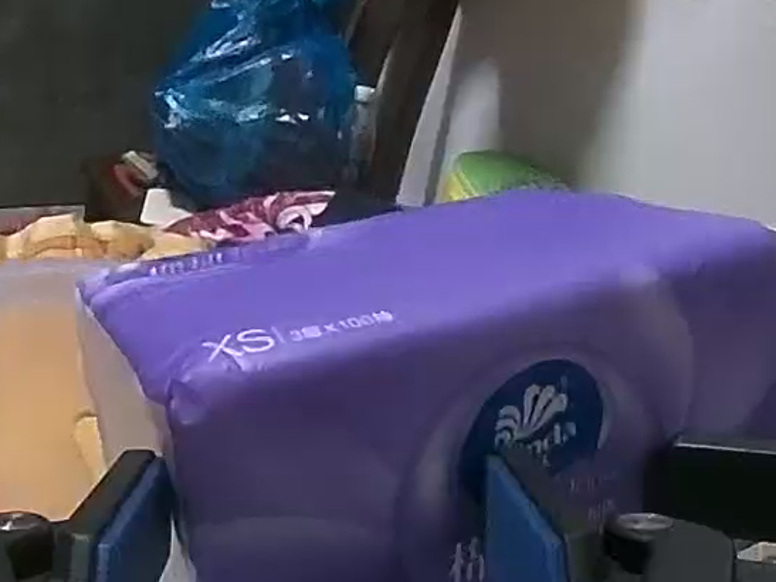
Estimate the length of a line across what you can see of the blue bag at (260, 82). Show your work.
Physical size ≈ 29.1 cm
Opposite edges: (159, 84), (354, 81)
Size in the image = √((354 − 159)² + (84 − 81)²) = 195 px
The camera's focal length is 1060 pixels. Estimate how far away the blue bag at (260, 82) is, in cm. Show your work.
Depth = focal length × physical size / size in the image = 1060 × 29.1 / 195 = 158.2 cm
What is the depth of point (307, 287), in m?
0.170
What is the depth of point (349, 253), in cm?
18.8
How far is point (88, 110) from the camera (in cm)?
253.4
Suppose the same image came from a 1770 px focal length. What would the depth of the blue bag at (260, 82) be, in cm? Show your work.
Depth = focal length × physical size / size in the image = 1770 × 29.1 / 195 = 264.1 cm
